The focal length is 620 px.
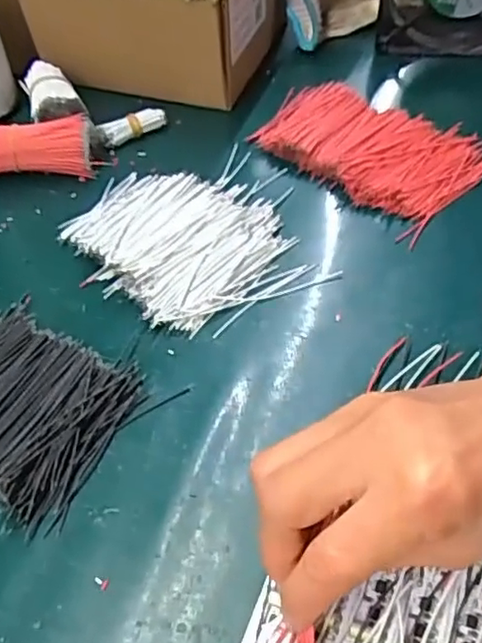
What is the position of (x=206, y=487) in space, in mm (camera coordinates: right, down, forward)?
(-16, 77, 281)

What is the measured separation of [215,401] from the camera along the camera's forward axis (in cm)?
31.5

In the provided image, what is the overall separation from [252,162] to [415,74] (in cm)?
18.2

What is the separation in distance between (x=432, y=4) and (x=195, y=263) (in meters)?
0.297

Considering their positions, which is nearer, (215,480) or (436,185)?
(215,480)

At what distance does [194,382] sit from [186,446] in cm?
3.9

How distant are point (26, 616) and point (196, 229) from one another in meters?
0.235

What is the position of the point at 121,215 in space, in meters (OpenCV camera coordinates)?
(-0.077, -0.067, 0.402)

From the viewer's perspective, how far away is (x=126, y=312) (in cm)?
36.1

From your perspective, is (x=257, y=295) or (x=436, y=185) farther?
(x=436, y=185)

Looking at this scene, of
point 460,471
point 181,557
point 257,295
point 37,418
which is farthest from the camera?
point 257,295

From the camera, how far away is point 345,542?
0.630ft

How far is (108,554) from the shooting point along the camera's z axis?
26.1 cm

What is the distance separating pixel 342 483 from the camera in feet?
0.660

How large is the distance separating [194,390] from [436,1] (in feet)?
1.208

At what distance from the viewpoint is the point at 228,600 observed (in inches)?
9.75

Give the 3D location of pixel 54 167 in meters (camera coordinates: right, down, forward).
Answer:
(-0.133, -0.108, 0.449)

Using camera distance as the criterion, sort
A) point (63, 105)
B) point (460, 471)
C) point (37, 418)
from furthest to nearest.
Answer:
point (63, 105)
point (37, 418)
point (460, 471)

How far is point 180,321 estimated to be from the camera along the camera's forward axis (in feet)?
1.140

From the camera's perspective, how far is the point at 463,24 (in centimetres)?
51.9

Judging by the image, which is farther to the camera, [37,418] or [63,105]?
[63,105]

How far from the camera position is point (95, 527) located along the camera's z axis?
0.885 feet

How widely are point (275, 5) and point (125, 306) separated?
32.2 cm
